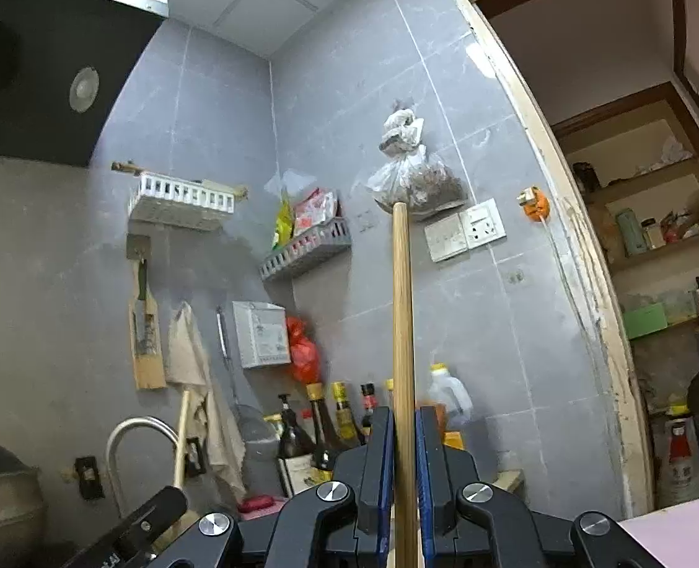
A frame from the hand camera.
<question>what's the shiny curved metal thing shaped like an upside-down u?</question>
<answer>a sink faucet</answer>
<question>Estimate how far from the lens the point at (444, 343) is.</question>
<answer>Roughly 78.3 cm</answer>
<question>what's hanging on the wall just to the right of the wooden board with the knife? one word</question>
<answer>cloth</answer>
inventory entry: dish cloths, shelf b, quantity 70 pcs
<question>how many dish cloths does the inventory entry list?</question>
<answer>70 pcs</answer>
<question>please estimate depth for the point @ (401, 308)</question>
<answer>Roughly 14.9 cm</answer>
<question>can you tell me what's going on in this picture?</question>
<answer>a black gripper is holding a wooden stick upright in a grey-tiled kitchen with bottles, wall baskets and a faucet in the background.</answer>
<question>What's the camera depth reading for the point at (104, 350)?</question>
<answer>Roughly 66.1 cm</answer>
